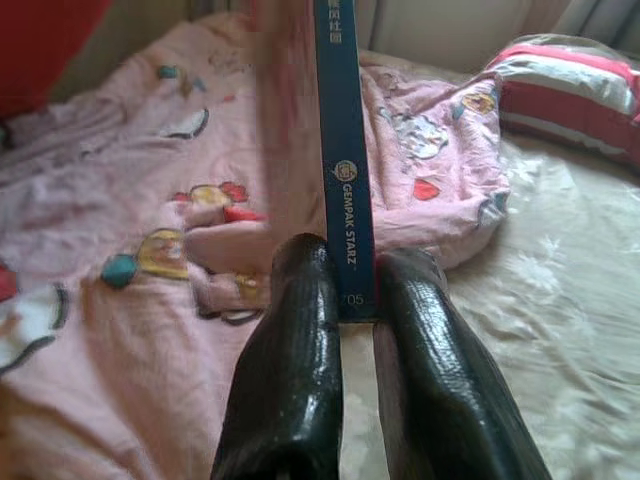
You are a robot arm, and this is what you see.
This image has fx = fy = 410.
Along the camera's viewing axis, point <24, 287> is 46 centimetres out.
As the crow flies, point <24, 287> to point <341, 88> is 52 centimetres.
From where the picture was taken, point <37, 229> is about 51 centimetres away.
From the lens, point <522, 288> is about 61 centimetres away.
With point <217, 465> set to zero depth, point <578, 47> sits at 105 centimetres.
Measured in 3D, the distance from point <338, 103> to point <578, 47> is 134 centimetres.
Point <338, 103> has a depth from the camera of 9 centimetres.
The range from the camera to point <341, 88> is 9 centimetres.
